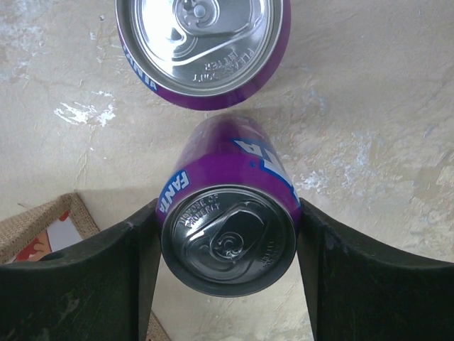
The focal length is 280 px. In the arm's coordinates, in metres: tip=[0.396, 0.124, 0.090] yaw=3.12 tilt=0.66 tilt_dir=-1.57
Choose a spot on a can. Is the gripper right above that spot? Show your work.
Can: pixel (227, 238)
Spot straight below the gripper: (229, 203)
Offset right in the picture ≈ 0.000 m
Offset up in the picture ≈ 0.002 m
Picture right, in the arm's axes = (cos(yaw), sin(yaw)) = (cos(3.12), sin(3.12)) = (-1.000, 0.022)
Picture up, in the arm's axes = (-sin(yaw), cos(yaw)) = (-0.022, -1.000)
Move = offset right × picture right + offset up × picture up = 0.000 × (-1.000, 0.022) + 0.002 × (-0.022, -1.000) = (0.000, -0.002) m
New position = tip + move = (0.396, 0.124) + (0.000, -0.002) = (0.396, 0.122) m
Distance to move = √(0.000² + (-0.002)²) = 0.002 m
Lined up (within 0.02 m)? 0.002 < 0.02, so yes
